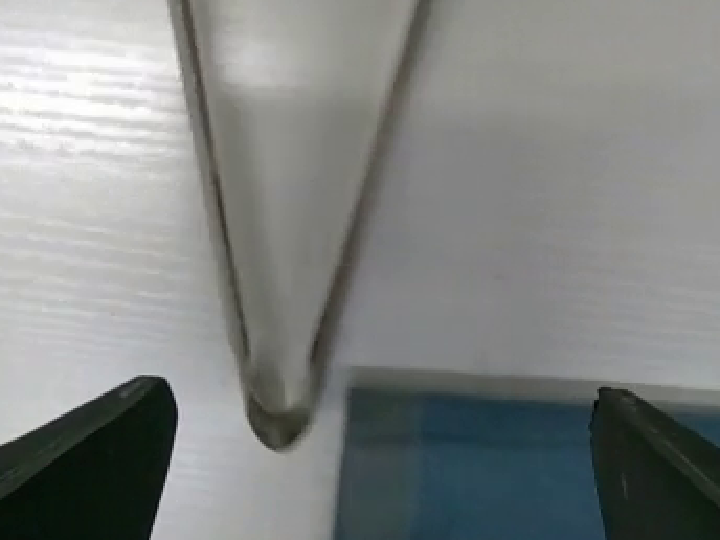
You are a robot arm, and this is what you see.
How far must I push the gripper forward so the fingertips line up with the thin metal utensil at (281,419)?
Approximately 0.053 m.

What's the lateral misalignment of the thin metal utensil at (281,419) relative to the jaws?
0.034 m left or so.

